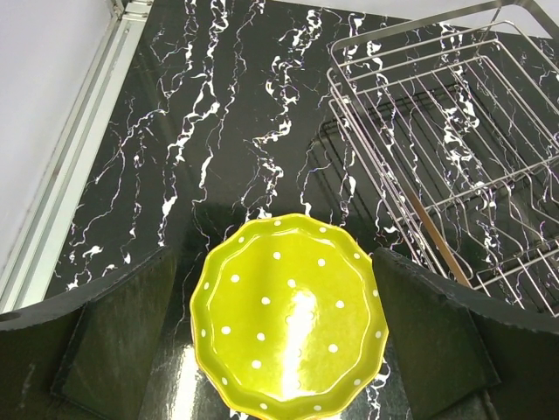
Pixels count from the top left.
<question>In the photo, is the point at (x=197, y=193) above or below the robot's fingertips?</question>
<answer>Above.</answer>
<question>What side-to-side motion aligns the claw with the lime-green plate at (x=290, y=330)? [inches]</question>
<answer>Right 0.4 inches.</answer>
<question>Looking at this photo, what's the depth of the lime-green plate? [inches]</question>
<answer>13.2 inches.</answer>
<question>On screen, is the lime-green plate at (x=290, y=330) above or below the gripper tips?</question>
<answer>Below.</answer>
